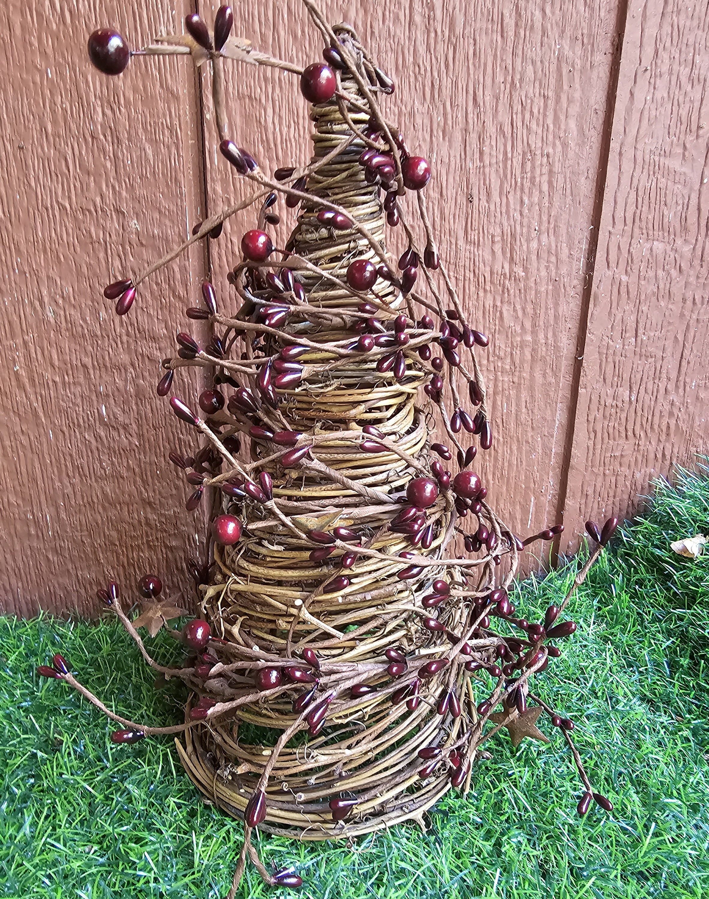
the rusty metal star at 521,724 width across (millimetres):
26
